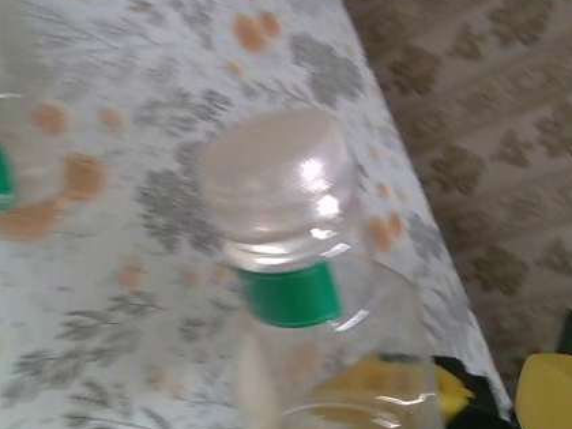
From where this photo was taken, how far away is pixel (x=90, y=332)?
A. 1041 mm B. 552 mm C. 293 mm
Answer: C
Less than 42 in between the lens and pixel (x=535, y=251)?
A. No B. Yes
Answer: B
